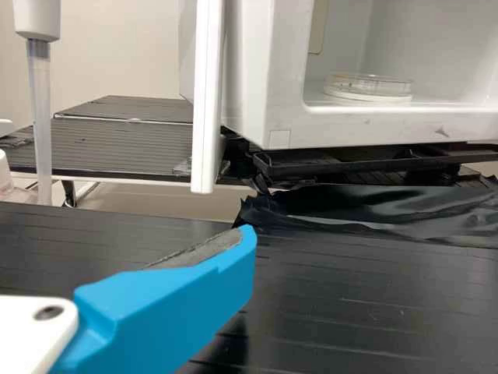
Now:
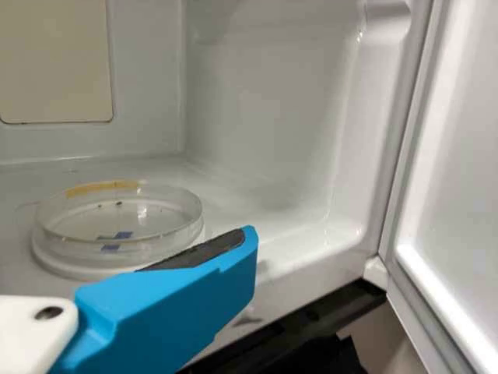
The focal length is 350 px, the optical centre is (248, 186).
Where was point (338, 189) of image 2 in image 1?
[480, 80]
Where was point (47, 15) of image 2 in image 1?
out of view
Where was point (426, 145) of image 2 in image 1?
out of view
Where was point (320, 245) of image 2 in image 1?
[466, 107]
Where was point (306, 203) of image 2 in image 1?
[455, 94]
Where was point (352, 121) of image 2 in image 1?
[493, 37]
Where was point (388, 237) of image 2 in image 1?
out of view
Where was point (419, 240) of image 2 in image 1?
out of view
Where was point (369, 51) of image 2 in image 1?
out of view
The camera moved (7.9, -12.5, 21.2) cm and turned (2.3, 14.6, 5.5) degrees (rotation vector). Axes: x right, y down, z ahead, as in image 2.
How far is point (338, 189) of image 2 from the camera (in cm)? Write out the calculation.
Match in image 1: (480, 80)
Lens distortion: small
Without the rotation = (480, 80) rotated by (-2.3, -14.6, -5.5) degrees = (358, 91)
Shift in y = 91 - 189 = -98 px
Pixels from centre = 91 - 186 = -95 px
Depth = (focal length · move down - pixels from centre · move ahead) / shift = (350 · (-12.5) - (-95) · 21.2) / (-98) = (-4375 - (-2014)) / (-98) = -2361 / (-98) = 24.1 cm
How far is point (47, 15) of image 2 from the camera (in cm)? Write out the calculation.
Match in image 1: out of view, so can't triangulate
Estimated depth ≈ 30.4 cm
